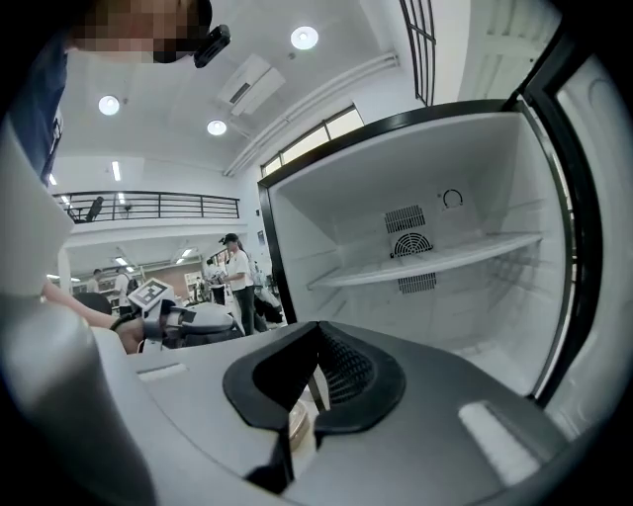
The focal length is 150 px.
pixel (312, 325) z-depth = 9.8 centimetres
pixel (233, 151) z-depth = 407.3 centimetres
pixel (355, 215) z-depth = 34.9 centimetres
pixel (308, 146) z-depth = 349.8 centimetres
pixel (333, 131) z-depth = 306.9 centimetres
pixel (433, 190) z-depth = 26.6 centimetres
